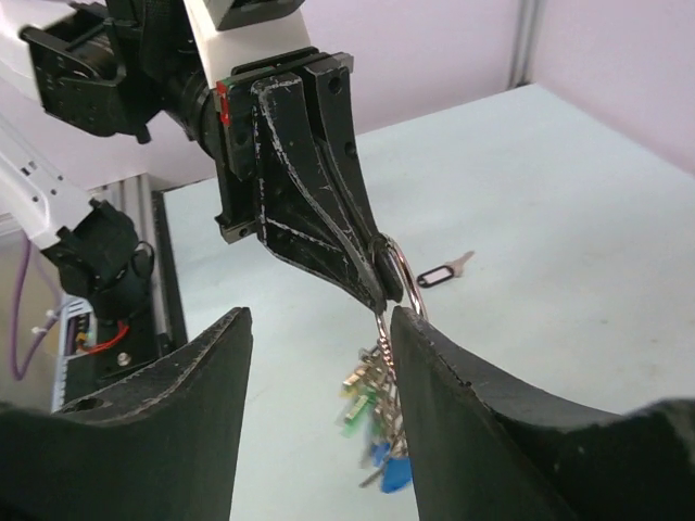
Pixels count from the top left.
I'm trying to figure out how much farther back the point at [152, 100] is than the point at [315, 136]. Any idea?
0.062 m
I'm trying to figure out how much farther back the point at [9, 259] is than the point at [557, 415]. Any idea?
0.601 m
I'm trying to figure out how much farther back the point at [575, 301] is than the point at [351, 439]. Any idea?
0.090 m
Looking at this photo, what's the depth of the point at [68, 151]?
0.728 m
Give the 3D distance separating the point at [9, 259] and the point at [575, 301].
0.771 m
